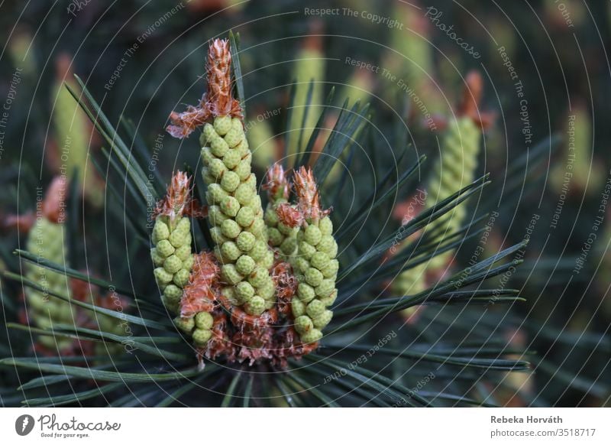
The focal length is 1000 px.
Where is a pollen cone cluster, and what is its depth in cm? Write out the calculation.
Position in the image: (249, 244)
Edge pixels: (212, 42), (272, 361)
Size in pixels = √((272 - 212)² + (361 - 42)²) = 325 px
Physical size ≈ 6.3 cm
Depth = focal length × physical size / size in pixels = 1000 × 6.3 / 325 = 19.4 cm
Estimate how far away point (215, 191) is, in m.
0.186
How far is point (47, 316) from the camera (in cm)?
22.3
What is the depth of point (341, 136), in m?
0.211
